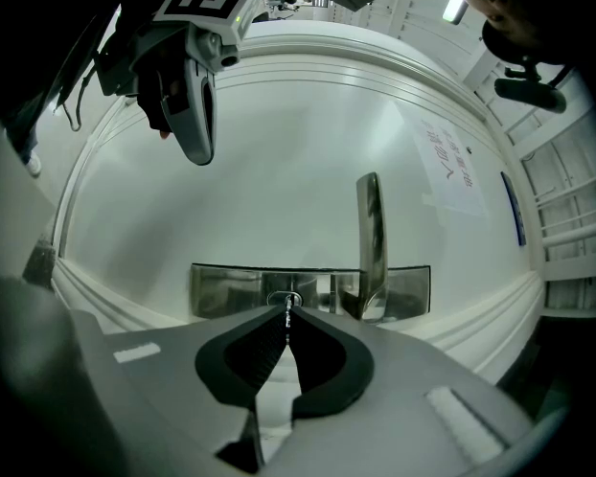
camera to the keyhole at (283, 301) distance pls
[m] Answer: 0.16 meters
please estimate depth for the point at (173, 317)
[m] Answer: 0.15 meters
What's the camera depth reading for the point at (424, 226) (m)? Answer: 0.18 meters
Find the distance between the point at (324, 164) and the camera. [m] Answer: 0.20 meters
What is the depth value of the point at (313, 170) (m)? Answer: 0.19 meters
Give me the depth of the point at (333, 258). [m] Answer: 0.18 meters
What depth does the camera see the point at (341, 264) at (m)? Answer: 0.17 meters
